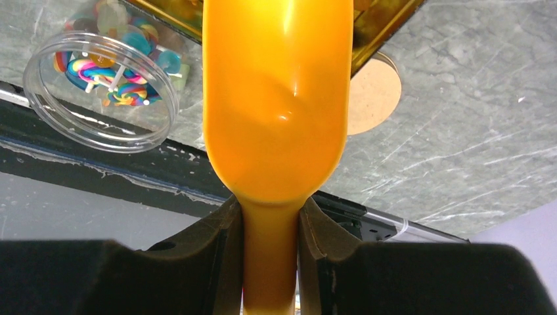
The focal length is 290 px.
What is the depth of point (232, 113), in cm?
10.9
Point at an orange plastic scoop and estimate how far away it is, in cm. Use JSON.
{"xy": [277, 42], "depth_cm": 10.2}
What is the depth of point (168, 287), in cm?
4.9
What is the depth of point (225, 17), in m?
0.10
